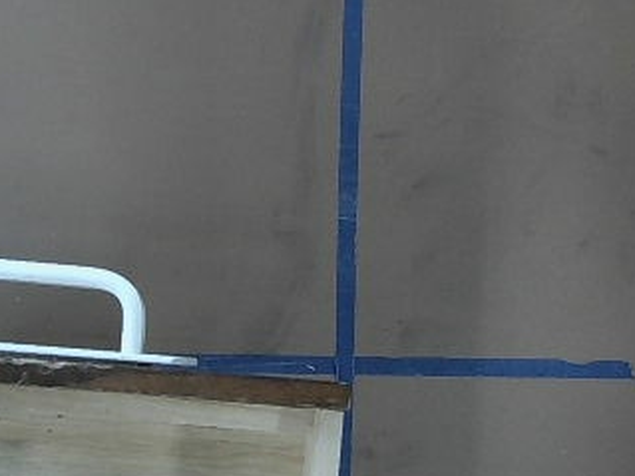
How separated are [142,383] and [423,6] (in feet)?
0.893

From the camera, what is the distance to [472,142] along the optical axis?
487 mm

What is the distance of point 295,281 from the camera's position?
0.482m

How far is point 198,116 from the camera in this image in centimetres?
47.9

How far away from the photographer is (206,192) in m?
0.479

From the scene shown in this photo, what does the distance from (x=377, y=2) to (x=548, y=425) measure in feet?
0.782

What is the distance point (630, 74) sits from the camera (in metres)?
0.492

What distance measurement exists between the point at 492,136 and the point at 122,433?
248 millimetres

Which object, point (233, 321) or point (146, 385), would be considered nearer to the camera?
point (146, 385)

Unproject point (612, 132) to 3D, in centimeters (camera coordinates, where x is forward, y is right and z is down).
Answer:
(49.1, 15.3, -5.4)

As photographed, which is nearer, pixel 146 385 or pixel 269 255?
pixel 146 385

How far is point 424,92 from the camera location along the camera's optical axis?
486 mm

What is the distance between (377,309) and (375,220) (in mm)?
47

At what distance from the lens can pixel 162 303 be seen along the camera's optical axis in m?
0.478

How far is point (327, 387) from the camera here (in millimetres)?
306

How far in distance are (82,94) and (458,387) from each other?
0.248 metres

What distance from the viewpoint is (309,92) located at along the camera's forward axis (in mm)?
482

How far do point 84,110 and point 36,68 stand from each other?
0.104 ft

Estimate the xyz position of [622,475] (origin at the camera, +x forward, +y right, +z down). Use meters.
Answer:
(0.490, 0.164, 0.127)

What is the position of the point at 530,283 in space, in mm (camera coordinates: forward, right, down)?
(488, 112, 24)
